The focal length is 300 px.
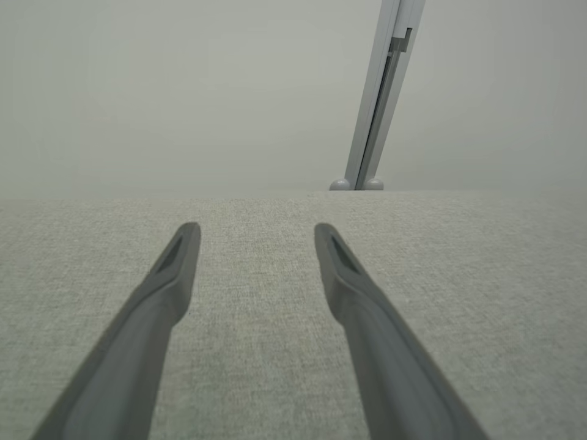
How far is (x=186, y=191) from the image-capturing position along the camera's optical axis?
1.777 ft

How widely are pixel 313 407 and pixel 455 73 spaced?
0.592 metres

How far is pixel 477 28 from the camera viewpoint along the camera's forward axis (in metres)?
0.492

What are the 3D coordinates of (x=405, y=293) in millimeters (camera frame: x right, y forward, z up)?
(59, 166, -39)

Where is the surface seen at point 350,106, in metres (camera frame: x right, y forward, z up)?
(0.098, 0.525, 0.198)

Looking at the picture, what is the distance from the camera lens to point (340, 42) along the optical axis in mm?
464

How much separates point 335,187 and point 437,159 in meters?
0.211

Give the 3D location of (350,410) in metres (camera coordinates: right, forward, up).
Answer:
(0.020, 0.112, -0.069)

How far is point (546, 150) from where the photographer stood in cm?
65.8

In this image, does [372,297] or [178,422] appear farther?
[178,422]

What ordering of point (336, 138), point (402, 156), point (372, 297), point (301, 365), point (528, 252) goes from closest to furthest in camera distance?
point (372, 297) → point (301, 365) → point (528, 252) → point (336, 138) → point (402, 156)

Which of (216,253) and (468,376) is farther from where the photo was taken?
(216,253)

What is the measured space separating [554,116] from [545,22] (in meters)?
0.190

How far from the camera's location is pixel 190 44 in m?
0.421

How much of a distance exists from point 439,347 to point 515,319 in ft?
0.165

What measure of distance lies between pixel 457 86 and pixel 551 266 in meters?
0.450

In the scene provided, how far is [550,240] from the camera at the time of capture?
234mm

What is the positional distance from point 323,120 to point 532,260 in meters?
0.394

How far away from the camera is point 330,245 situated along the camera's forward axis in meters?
0.094

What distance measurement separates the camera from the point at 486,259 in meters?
0.202

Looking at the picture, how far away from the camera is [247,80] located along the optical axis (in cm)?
46.5

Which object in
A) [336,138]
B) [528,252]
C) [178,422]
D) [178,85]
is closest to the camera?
[178,422]
